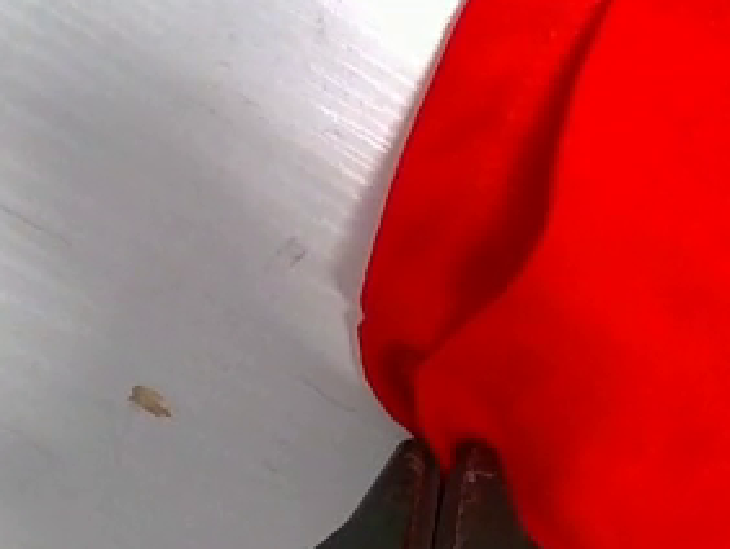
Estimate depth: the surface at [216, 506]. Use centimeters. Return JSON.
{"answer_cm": 15.1}
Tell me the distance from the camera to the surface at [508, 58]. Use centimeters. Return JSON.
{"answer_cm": 13.2}
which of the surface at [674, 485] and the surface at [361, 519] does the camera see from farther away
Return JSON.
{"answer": "surface at [674, 485]"}
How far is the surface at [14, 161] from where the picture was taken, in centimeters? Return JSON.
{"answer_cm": 13.5}
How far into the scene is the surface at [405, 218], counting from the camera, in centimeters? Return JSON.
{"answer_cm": 13.7}
